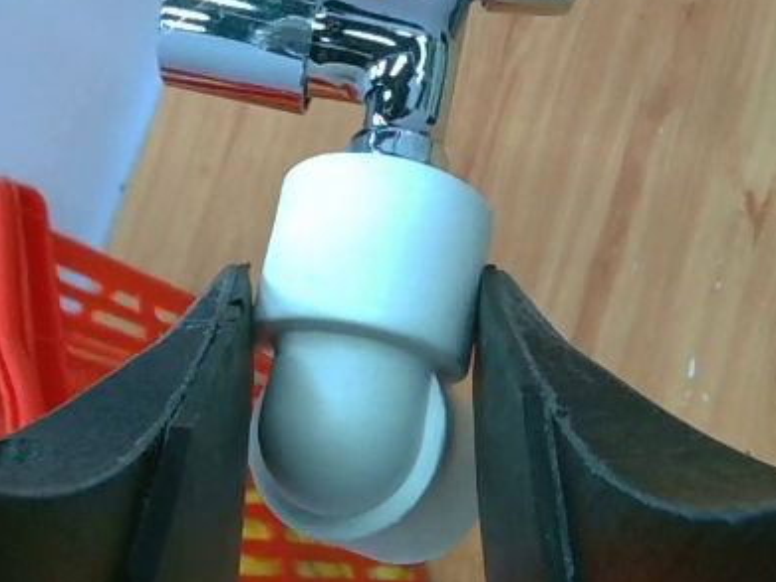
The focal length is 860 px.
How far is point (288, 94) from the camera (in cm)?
15.7
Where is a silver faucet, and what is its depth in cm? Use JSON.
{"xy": [276, 38], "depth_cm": 15.2}
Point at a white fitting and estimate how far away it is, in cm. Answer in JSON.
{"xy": [382, 223], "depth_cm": 13.0}
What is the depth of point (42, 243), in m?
0.318
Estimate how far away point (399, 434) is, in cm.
12.5
